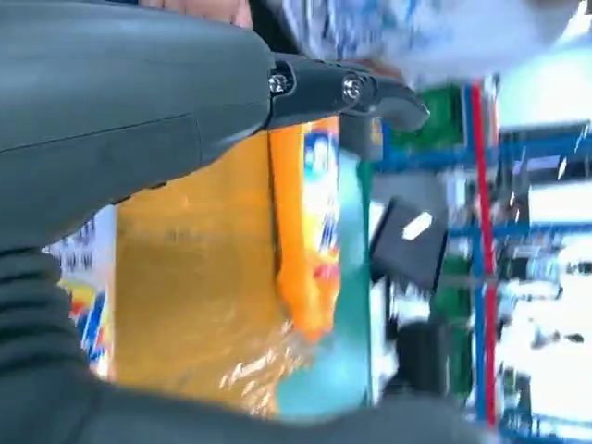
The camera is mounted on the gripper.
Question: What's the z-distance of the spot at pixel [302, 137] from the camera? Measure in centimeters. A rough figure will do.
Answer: approximately 42 centimeters

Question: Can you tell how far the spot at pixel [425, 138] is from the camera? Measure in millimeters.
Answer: approximately 2583 millimeters

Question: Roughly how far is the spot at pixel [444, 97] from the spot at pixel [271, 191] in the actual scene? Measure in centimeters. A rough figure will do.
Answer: approximately 243 centimeters

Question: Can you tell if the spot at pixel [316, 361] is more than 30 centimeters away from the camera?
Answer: yes

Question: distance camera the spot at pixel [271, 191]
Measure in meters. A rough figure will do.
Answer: approximately 0.46 meters

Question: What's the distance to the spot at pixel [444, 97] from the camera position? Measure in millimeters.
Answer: approximately 2530 millimeters

